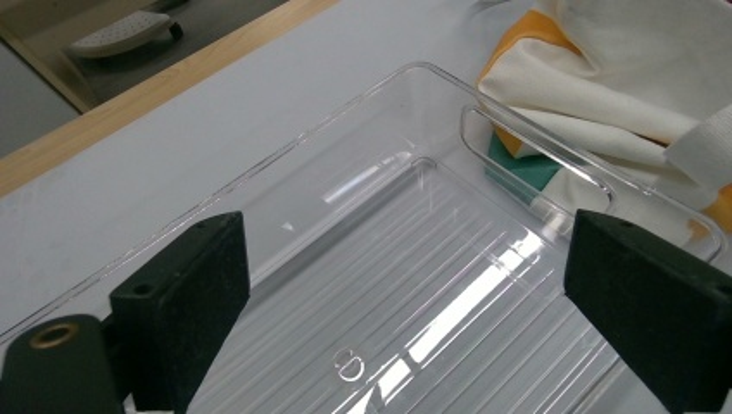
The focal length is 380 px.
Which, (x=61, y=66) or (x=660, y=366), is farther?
(x=61, y=66)

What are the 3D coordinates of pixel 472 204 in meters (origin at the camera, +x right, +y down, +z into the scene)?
(0.068, -0.001, 0.235)

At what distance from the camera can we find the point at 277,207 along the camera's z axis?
0.259 m

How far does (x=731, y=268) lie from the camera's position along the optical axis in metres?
0.191

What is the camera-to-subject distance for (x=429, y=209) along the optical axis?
238mm

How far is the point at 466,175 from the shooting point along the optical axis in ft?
0.814

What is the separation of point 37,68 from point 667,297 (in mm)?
1490

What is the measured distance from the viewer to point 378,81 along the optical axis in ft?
1.039

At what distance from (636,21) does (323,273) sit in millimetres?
214

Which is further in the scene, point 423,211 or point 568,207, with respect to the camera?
point 423,211

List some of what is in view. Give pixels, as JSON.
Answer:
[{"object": "empty clear plastic tray", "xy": [389, 225]}]

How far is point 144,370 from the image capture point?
6.4 cm

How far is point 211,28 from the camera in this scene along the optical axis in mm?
1643

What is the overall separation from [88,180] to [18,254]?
72 millimetres

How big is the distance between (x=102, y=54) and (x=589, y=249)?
1964 mm

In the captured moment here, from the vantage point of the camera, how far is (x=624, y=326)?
7.6 cm

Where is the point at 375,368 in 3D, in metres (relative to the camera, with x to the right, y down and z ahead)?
(0.006, 0.083, 0.191)

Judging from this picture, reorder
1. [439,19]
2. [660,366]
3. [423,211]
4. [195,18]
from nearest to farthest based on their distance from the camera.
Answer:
[660,366] < [423,211] < [439,19] < [195,18]
